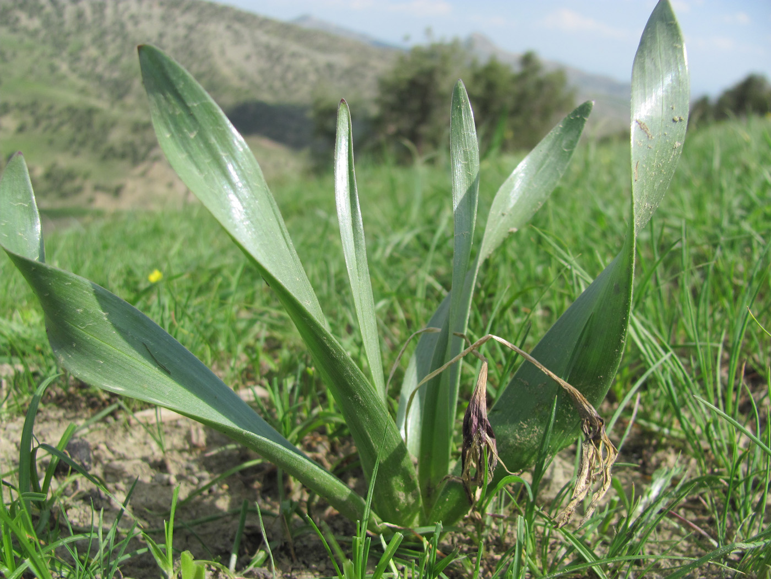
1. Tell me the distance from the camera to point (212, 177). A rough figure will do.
Looking through the camera, point (212, 177) is about 236 mm away.
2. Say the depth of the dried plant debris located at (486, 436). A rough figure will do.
Measured from the camera, the dried plant debris located at (486, 436) is 227 mm away.
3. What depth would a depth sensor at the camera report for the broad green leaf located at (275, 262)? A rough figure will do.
The estimated depth of the broad green leaf located at (275, 262) from the camera is 255 mm.
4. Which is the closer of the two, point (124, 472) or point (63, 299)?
Between point (124, 472) and point (63, 299), the one that comes first in depth is point (63, 299).
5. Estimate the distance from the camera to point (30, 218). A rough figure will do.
The scene depth at point (30, 218) is 237 mm.
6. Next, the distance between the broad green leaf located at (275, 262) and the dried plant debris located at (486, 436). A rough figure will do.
The vector from the broad green leaf located at (275, 262) to the dried plant debris located at (486, 436) has a length of 112 mm.
